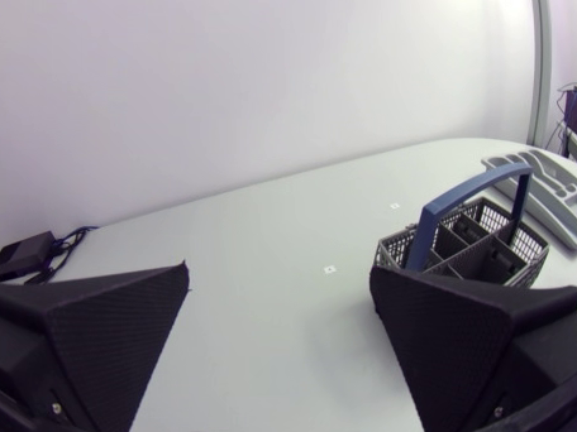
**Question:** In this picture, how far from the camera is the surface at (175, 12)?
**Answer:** ~19.5 in

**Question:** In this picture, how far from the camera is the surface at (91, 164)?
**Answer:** ~24.1 in

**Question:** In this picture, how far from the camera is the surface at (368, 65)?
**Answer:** ~27.6 in

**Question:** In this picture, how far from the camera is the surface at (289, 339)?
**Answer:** ~14.9 in

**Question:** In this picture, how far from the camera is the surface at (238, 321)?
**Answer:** ~16.2 in

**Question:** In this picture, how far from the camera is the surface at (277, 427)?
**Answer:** ~10.6 in

